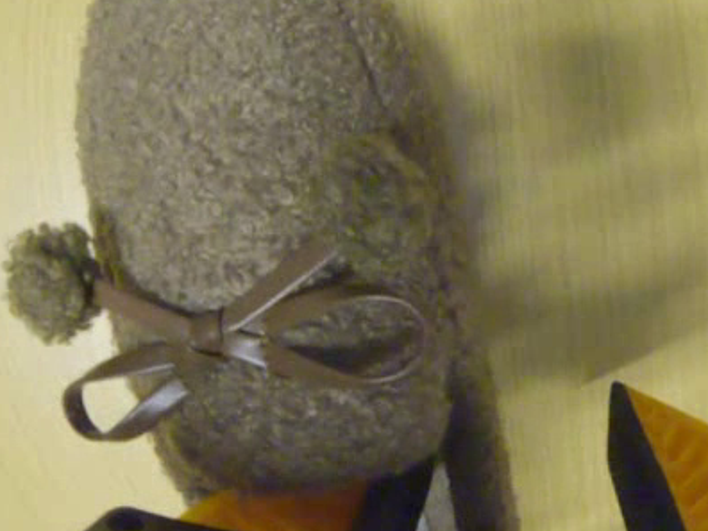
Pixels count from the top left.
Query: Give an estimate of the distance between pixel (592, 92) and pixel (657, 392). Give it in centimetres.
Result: 12.4
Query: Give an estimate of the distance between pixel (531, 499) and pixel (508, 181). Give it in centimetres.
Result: 13.2
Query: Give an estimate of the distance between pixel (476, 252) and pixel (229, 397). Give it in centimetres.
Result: 10.2
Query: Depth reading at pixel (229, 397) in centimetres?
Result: 10.0
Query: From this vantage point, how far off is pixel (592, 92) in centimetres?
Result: 16.6
